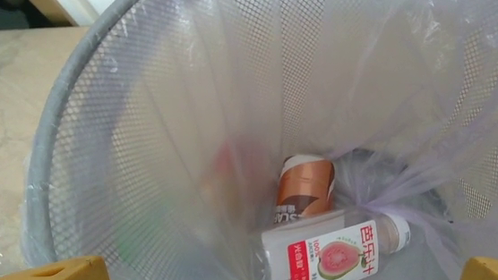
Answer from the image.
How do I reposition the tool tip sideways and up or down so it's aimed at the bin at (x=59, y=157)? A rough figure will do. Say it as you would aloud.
ninety-six millimetres left, one millimetre up
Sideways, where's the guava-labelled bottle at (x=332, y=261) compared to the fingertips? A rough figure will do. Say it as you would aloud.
thirty-nine millimetres right
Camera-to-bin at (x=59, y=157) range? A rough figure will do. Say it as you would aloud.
one hundred fifty millimetres
